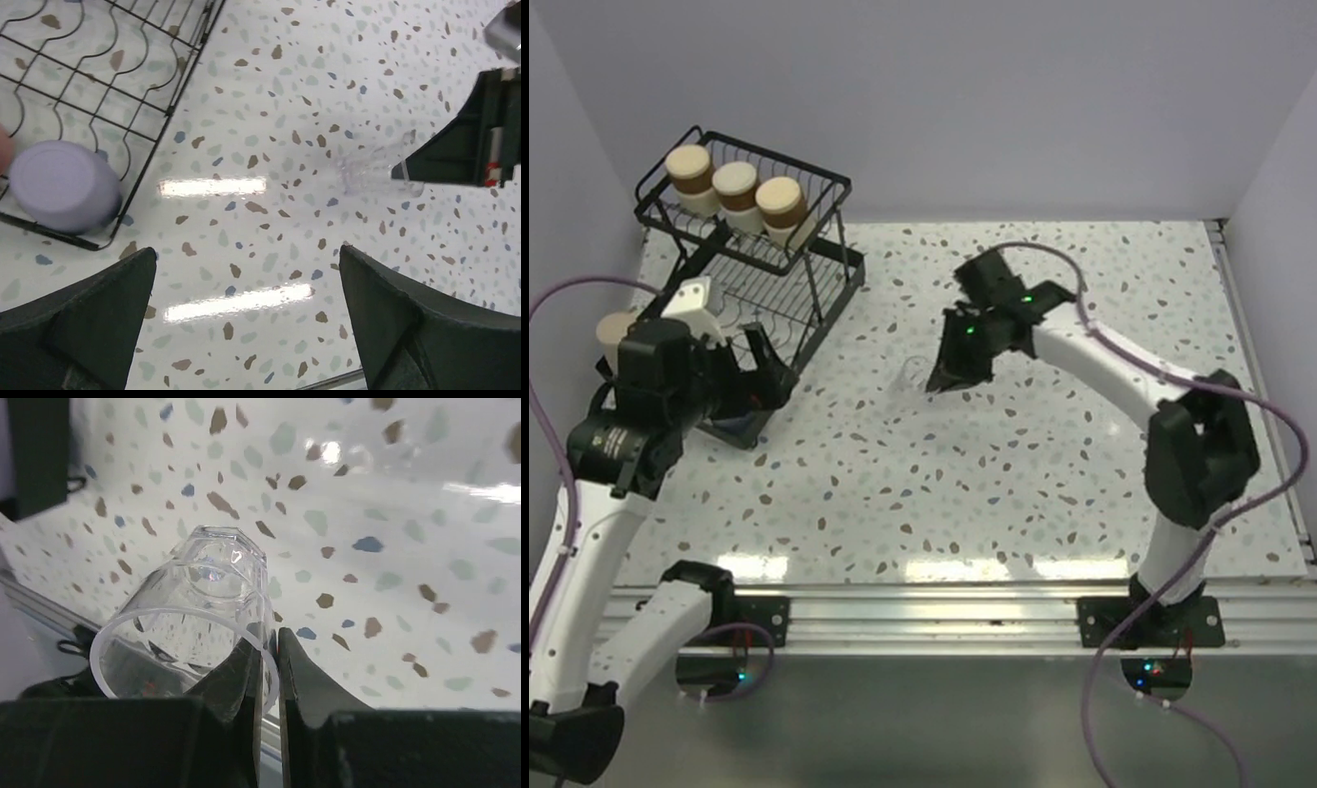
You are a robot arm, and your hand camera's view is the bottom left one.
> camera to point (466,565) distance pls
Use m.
0.210 m
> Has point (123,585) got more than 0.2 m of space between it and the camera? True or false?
true
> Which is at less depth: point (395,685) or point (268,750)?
point (395,685)
